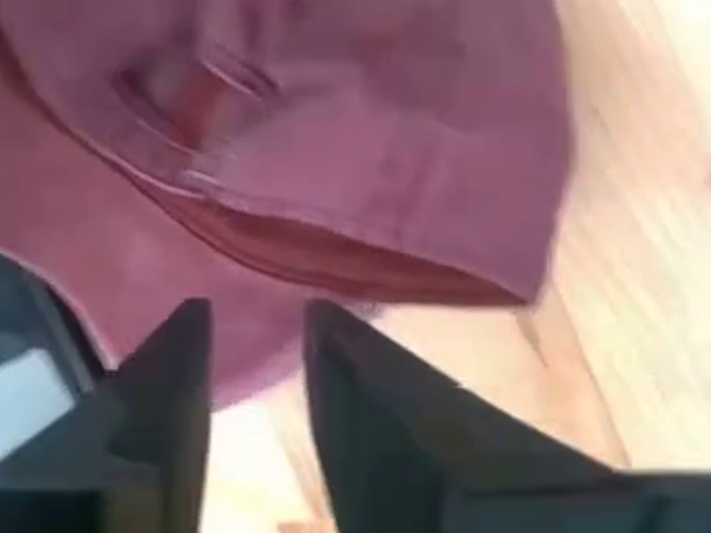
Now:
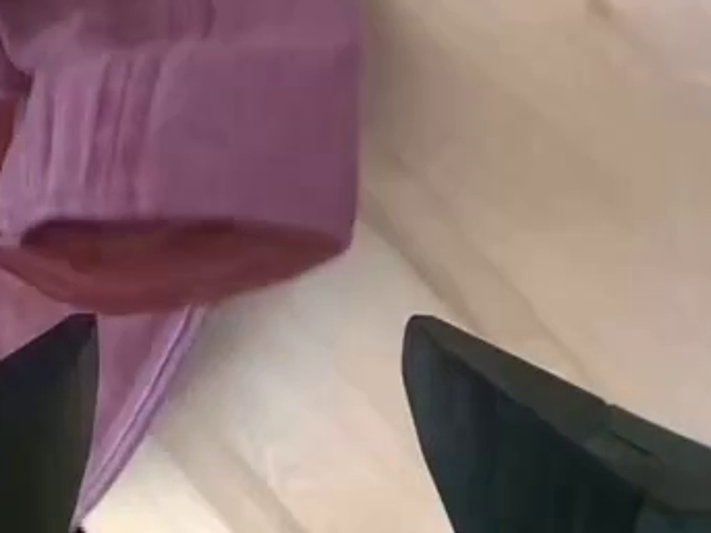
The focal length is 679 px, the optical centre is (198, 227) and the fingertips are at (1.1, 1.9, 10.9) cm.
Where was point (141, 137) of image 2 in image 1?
[416, 198]
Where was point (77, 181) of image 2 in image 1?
[351, 209]
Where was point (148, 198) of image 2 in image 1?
[411, 241]
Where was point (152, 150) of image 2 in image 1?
[423, 210]
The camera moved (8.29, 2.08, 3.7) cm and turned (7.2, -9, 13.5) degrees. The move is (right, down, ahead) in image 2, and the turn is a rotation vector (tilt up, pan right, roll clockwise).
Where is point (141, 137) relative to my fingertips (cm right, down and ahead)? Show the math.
In image 1: (416, 198)
Lens distortion: small
Without the rotation = (416, 198) rotated by (-7.2, 9, -13.5) degrees = (536, 217)
Disparity in x = 536 - 141 = 395 px
Pixels from centre = 536 - 198 = 338 px
Depth = (focal length × move right - pixels from centre × move ahead) / disparity = (679 × 8.29 - 338 × 3.7) / 395 = (5628.91 - 1250.6) / 395 = 4378.31 / 395 = 11.1 cm
Right of the camera = (x - centre x) × depth / focal length = (141 - 198) × 11.1 / 679 = -0.9 cm
Down from the camera = (y - centre y) × depth / focal length = (137 - 227) × 11.1 / 679 = -1.5 cm
From the fingertips = (right, down, depth) - fingertips = (-0.9, -1.5, 11.1) - (1.1, 1.9, 10.9) = (-2.0, -3.4, 0.2) cm
If I closed now, would that point be between the fingertips? no
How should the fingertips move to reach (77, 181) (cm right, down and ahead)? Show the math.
In image 1: (351, 209)
Lens distortion: small
Without the rotation = (351, 209) rotated by (-7.2, 9, -13.5) degrees = (469, 245)
Disparity in x = 469 - 77 = 392 px
Pixels from centre = 469 - 198 = 271 px
Depth = (focal length × move right - pixels from centre × move ahead) / disparity = (679 × 8.29 - 271 × 3.7) / 392 = (5628.91 - 1002.7) / 392 = 4626.21 / 392 = 11.8 cm
Right of the camera = (x - centre x) × depth / focal length = (77 - 198) × 11.8 / 679 = -2.1 cm
Down from the camera = (y - centre y) × depth / focal length = (181 - 227) × 11.8 / 679 = -0.8 cm
From the fingertips = (right, down, depth) - fingertips = (-2.1, -0.8, 11.8) - (1.1, 1.9, 10.9) = (-3.2, -2.7, 0.9) cm
If I closed now, would that point be between the fingertips? no
